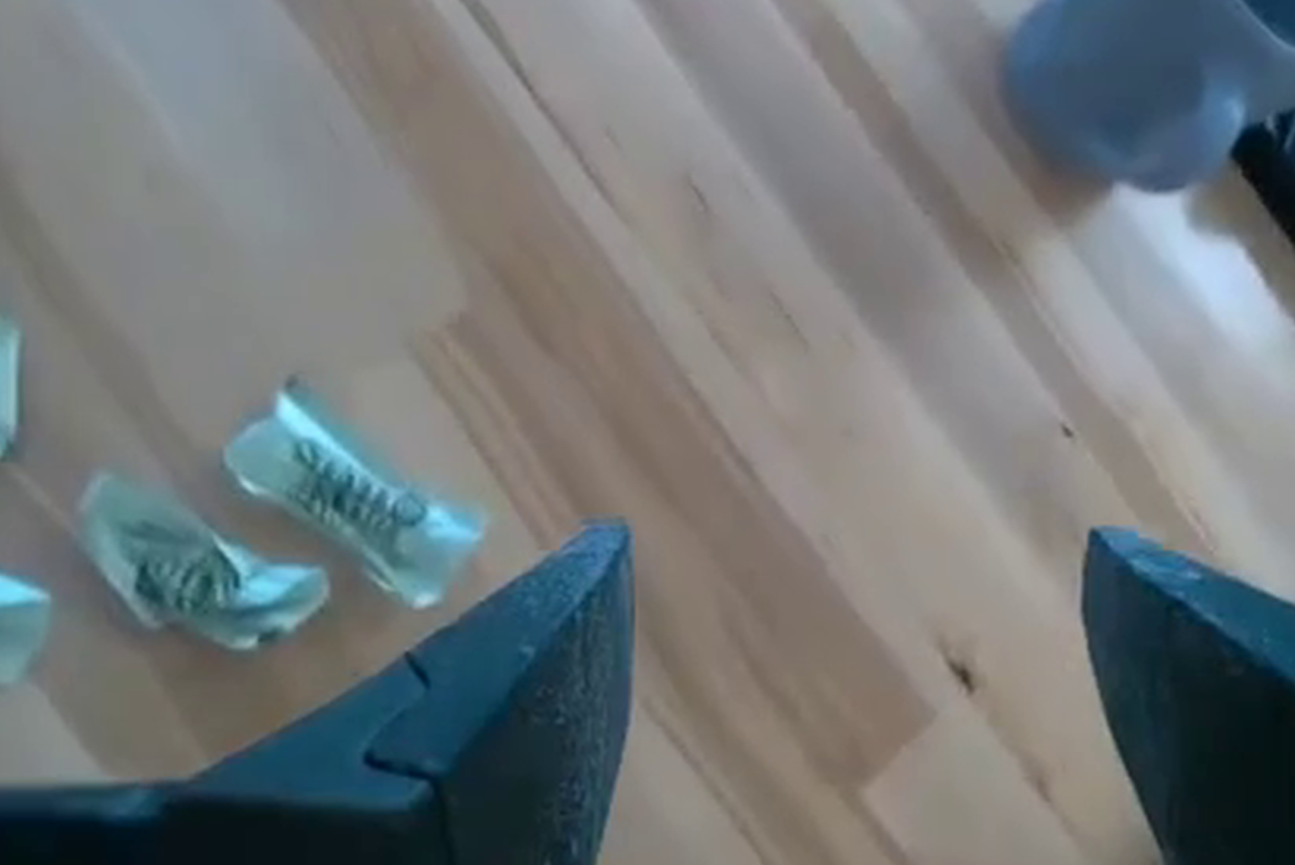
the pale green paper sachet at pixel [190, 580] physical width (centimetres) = 2.1
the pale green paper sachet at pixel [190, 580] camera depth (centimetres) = 22.6
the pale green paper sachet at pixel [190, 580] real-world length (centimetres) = 5.1
